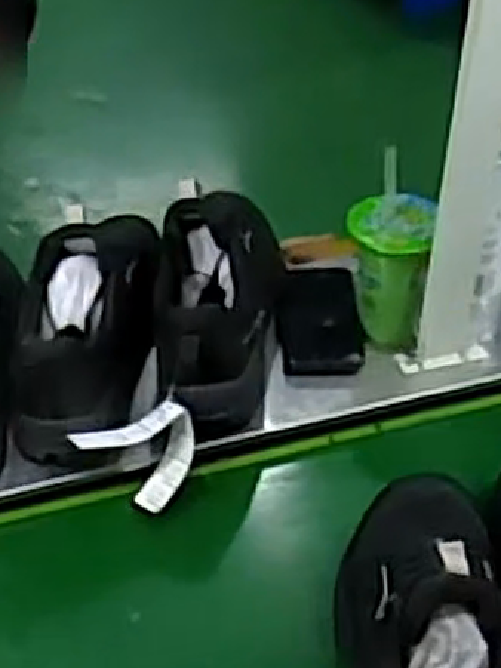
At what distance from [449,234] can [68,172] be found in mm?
1804

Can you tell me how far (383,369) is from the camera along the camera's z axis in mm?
1118

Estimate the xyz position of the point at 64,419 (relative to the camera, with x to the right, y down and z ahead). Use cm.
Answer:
(-16.8, 7.8, 101.0)

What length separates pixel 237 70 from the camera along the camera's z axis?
2.905 meters

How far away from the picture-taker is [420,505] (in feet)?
3.017

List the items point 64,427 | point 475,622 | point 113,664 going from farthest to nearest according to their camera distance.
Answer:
point 64,427, point 113,664, point 475,622

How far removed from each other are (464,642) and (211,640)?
22.9 centimetres

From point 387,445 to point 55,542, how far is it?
0.334 meters

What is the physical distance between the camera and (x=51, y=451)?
100.8 cm

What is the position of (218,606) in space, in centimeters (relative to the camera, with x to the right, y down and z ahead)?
(-2.6, 22.9, 93.1)

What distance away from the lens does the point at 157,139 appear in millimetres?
2893

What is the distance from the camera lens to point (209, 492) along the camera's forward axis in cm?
104.1

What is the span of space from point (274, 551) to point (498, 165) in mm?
394

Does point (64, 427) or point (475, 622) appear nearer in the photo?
point (475, 622)

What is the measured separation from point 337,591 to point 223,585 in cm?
9.9

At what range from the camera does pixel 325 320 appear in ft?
3.902

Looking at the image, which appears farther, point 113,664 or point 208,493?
point 208,493

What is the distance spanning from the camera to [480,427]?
1125 mm

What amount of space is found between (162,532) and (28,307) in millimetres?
242

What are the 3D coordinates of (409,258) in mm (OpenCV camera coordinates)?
(148, -69, 1095)

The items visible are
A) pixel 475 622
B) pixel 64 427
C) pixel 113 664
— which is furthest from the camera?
pixel 64 427

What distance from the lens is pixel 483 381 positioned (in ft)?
3.841

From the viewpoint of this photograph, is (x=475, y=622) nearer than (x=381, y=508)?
Yes
